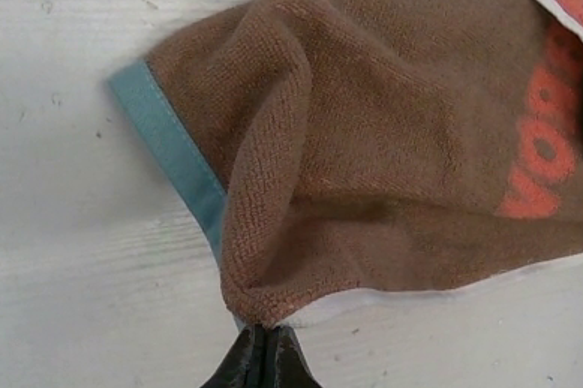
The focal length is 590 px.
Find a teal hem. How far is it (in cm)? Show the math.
Pixel: (146, 104)
Endpoints: (164, 170), (198, 148)
Span in pixels = sqrt((198 - 164)^2 + (170 - 148)^2) = 40 px
Real span: about 1.5 cm
Depth = focal length * real span / span in pixels = 590 * 1.5 / 40 = 22.1 cm
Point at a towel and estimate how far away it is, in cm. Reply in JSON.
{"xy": [454, 132], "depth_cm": 24.7}
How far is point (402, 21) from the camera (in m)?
0.232
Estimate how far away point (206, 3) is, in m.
0.212
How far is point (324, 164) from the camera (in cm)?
22.7
